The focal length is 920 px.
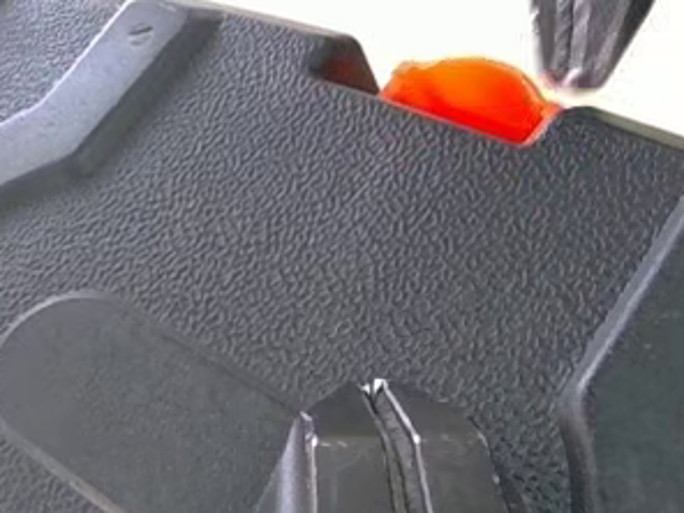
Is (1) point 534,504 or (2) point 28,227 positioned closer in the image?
(1) point 534,504

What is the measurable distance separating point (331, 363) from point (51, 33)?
0.288 feet

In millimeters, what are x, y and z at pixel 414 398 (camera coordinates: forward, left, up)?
(88, -7, -14)

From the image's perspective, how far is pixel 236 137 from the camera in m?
0.14

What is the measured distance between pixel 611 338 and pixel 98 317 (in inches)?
2.63

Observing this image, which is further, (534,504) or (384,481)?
(534,504)

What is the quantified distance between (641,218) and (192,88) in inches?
2.81

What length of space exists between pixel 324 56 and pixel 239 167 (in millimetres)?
24

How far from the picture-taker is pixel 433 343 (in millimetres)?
114

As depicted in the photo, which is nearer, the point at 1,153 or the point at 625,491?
the point at 625,491

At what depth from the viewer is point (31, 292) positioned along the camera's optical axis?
129mm

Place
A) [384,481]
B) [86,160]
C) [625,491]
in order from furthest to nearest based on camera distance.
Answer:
1. [86,160]
2. [625,491]
3. [384,481]

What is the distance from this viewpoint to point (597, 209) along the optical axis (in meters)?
0.12

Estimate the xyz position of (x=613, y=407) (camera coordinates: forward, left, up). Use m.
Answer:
(0.104, -0.031, -0.017)

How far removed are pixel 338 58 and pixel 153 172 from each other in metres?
0.03

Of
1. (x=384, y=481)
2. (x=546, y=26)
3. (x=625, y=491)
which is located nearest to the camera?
(x=384, y=481)

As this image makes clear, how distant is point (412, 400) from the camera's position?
8.7 cm

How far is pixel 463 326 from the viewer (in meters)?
0.11

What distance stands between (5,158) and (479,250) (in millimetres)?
75

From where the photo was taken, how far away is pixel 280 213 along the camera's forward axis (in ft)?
0.43

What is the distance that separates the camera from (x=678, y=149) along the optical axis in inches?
4.89

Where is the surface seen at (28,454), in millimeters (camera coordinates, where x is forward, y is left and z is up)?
(113, 40, -25)

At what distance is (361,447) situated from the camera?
0.248 ft
